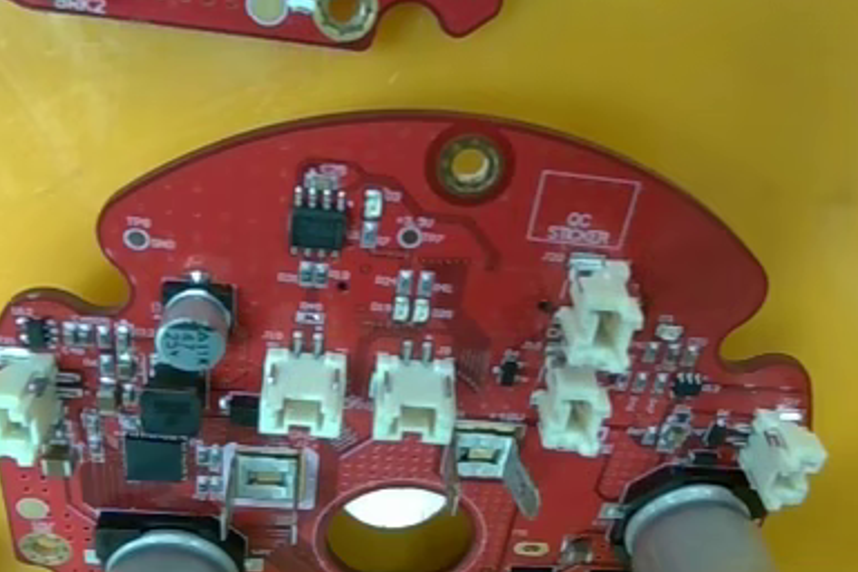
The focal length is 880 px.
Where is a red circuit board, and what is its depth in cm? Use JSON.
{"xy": [499, 275], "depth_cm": 8.6}
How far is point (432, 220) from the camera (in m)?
0.082
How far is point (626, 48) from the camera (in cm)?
9.0
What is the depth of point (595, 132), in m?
0.094
